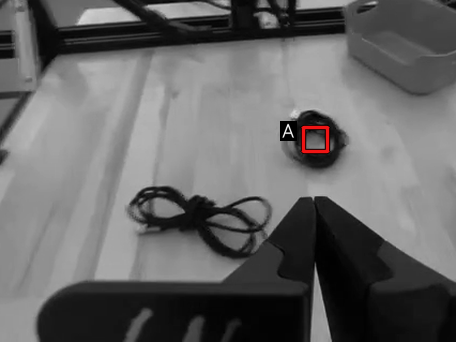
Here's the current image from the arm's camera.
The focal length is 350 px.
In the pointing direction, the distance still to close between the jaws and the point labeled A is 34 cm.
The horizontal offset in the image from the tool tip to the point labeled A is 4 cm to the right.
